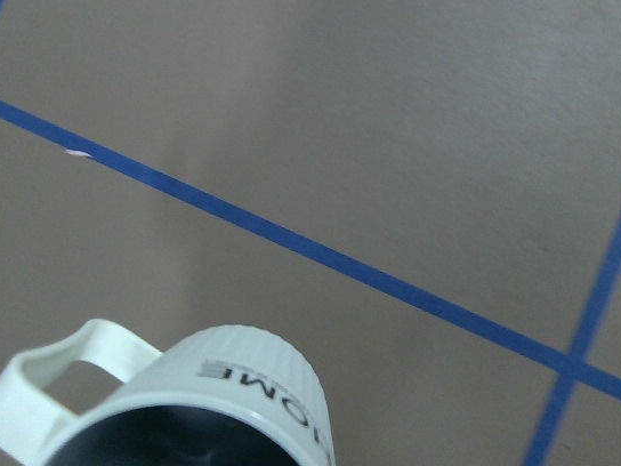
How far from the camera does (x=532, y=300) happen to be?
0.944 ft

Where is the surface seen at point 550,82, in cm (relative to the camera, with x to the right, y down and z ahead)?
(13.3, -8.3, 29.5)

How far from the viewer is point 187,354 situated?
135 mm

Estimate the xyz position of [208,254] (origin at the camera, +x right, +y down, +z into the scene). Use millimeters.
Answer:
(-59, 12, 303)

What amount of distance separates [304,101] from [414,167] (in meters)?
0.07

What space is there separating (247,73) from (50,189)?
0.451ft

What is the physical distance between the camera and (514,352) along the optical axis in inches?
11.29

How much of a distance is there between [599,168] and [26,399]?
11.33 inches

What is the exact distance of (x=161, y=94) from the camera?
31.2 cm

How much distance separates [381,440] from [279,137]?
0.579 feet

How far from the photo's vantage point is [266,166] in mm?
304

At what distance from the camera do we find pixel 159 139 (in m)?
0.31

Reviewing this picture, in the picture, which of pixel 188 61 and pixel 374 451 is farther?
pixel 188 61

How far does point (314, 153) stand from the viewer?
302 mm

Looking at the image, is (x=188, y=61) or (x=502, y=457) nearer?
(x=502, y=457)

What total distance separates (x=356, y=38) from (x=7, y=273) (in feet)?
0.82

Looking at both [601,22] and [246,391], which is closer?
[246,391]

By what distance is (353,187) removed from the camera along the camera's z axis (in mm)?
299

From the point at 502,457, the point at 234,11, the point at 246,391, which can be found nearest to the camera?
the point at 246,391

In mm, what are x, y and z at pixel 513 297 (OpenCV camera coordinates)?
(108, 34, 289)

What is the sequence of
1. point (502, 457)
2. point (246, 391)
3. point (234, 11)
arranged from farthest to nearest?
point (234, 11) → point (502, 457) → point (246, 391)

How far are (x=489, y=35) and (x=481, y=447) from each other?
0.23 m

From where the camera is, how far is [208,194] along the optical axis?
30.5 centimetres
